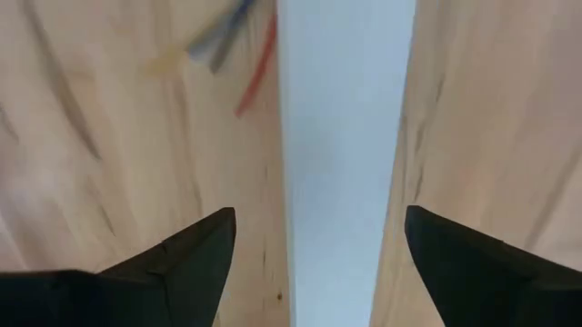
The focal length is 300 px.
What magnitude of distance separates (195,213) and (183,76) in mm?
83

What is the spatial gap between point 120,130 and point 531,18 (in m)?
0.209

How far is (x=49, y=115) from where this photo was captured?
156 millimetres

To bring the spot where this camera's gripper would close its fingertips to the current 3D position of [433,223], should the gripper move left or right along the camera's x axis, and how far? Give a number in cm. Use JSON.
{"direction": "right", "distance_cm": 3.2}

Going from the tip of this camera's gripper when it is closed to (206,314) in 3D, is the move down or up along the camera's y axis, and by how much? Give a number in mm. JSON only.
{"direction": "down", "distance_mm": 23}

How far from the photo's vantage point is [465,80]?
143 millimetres

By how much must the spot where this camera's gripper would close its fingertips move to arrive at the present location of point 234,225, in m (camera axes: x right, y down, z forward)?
(-0.031, 0.003, -0.008)

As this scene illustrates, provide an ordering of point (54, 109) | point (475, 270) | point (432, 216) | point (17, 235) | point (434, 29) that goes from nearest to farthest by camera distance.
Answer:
1. point (475, 270)
2. point (432, 216)
3. point (434, 29)
4. point (54, 109)
5. point (17, 235)

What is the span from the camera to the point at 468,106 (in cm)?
14.9

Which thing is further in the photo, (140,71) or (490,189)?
(490,189)

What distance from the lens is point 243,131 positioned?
0.158 meters

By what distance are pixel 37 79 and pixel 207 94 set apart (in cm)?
8.7

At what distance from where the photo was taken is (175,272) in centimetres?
6.1

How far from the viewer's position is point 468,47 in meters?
0.137

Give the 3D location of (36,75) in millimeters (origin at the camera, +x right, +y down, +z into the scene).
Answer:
(-130, -45, 148)

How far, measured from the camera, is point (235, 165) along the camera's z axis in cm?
16.7

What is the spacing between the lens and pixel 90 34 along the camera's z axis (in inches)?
5.46

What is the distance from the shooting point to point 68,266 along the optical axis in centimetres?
20.3

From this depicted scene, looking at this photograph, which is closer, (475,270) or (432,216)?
(475,270)

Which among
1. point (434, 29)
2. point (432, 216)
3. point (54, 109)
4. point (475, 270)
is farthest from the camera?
point (54, 109)

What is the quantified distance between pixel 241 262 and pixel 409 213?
0.131 m

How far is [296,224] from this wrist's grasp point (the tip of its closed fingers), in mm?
75

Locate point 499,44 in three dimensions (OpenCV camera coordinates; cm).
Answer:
(9.7, -5.6, 13.6)

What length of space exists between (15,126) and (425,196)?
0.768 ft

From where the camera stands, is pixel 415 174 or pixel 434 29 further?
pixel 415 174

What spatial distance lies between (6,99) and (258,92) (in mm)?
133

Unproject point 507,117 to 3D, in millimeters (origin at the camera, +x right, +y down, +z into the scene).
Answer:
(112, -24, 151)
